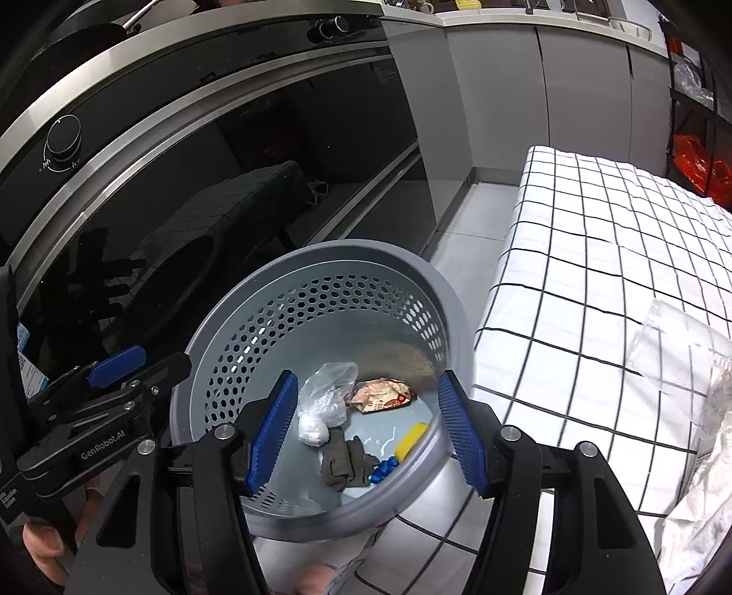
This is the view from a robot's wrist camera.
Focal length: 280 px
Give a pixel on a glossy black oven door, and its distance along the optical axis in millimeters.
(192, 183), 258 millimetres

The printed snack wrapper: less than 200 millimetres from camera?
no

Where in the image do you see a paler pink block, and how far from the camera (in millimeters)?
I can't tell, because I don't see any paler pink block.

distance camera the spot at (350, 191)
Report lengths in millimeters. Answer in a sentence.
The camera's distance to the spot at (350, 191) comes out to 489 millimetres.

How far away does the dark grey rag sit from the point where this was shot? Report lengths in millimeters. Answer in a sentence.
The dark grey rag sits 349 millimetres from the camera.

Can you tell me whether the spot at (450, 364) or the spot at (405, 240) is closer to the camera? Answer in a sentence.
Of the spot at (405, 240) and the spot at (450, 364), the one nearer the lens is the spot at (450, 364).

